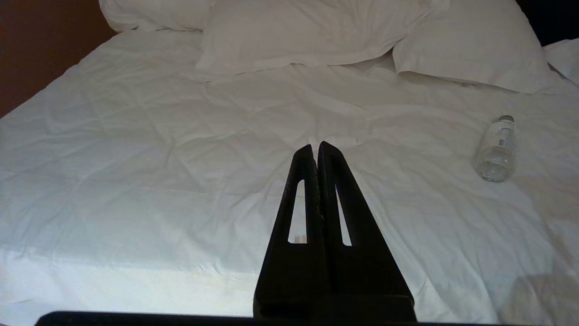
How far away does the point at [142, 21] sit from the point where this was shot? Report lengths in millimetres.
1156 millimetres
From the camera's viewpoint, is the point at [527, 245] closer in than the point at [485, 145]? (Y/N)
Y
At what distance from the camera does the point at [226, 181] appear? Report lengths in millimetres.
589 millimetres
What's the depth to the point at [236, 160]? Report lengths in millimetres.
632 millimetres
distance from camera to the point at [259, 211]? Report lengths in millimetres.
533 millimetres
